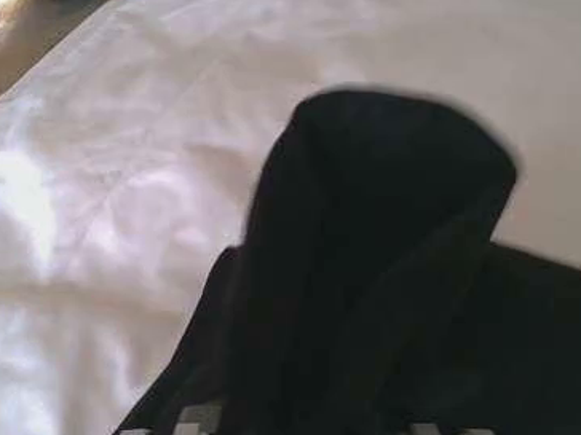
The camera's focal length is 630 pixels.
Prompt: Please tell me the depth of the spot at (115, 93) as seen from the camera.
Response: around 58.4 centimetres

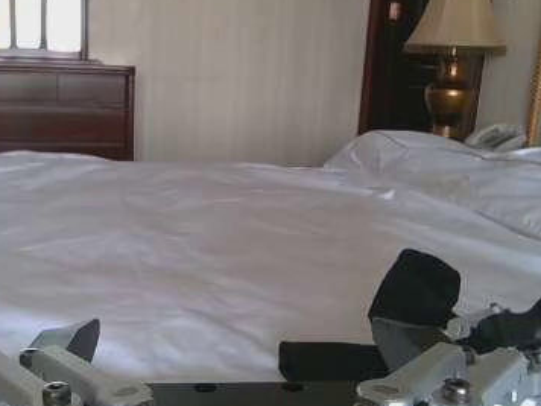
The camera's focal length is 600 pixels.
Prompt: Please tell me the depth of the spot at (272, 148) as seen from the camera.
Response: around 392.8 centimetres

